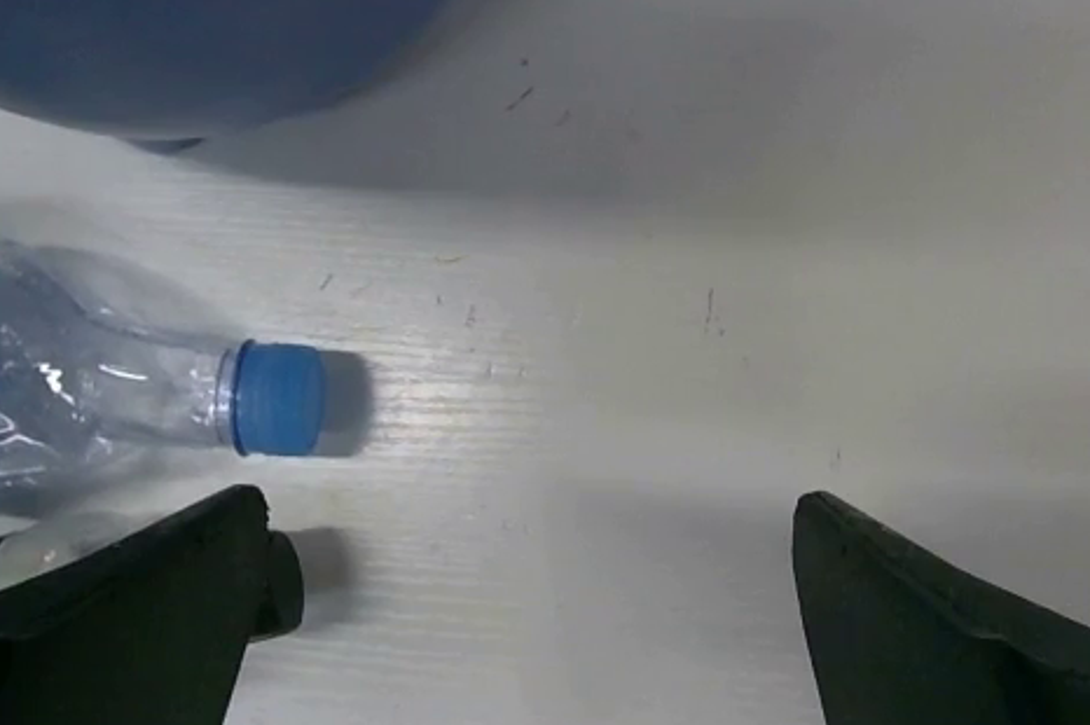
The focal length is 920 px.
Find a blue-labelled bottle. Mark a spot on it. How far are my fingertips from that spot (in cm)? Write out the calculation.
Where the fingertips would meet: at (525, 511), depth ≈ 14.9 cm
Blue-labelled bottle: at (5, 389), depth ≈ 24.7 cm
Ahead = object depth - fingertip depth = 24.7 - 14.9 = 9.8 cm
Right of the fingertips ≈ -14.5 cm
Down from the fingertips ≈ -2.0 cm
Straight-line distance = √(ahead² + right² + down²) = √(9.8² + (-14.5)² + (-2.0)²) = 17.6 cm
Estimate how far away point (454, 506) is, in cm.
27.3
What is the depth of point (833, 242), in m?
0.26
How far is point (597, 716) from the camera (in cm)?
26.5
